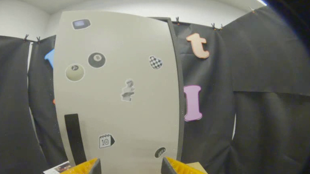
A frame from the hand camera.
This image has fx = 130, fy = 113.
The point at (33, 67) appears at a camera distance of eighty-two centimetres.
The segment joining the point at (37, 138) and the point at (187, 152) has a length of one hundred forty-three centimetres.
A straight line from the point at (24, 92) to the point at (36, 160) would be seventy-four centimetres long.
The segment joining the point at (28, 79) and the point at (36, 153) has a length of eighty-three centimetres.
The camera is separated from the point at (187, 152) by one hundred two centimetres.
